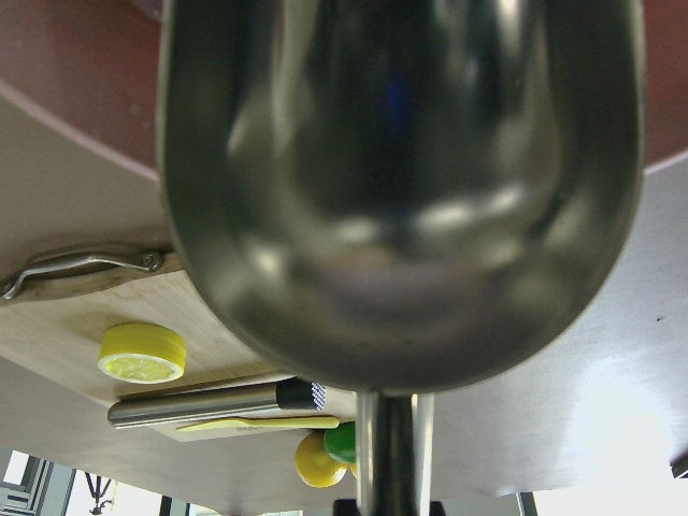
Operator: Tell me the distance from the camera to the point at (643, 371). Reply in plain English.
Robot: From the look of it, the point at (643, 371) is 20.1 inches from the camera.
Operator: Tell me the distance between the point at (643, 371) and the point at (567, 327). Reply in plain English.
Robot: Taking depth into account, the point at (643, 371) and the point at (567, 327) are 17.9 inches apart.
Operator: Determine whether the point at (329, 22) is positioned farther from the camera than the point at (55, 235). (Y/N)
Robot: N
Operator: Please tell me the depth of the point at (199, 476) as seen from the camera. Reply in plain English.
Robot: The depth of the point at (199, 476) is 32.2 inches.
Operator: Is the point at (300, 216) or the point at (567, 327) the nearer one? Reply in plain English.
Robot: Between the point at (567, 327) and the point at (300, 216), the nearer to the camera turns out to be the point at (300, 216).
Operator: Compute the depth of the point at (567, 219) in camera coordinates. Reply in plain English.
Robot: From the lens, the point at (567, 219) is about 4.8 inches away.
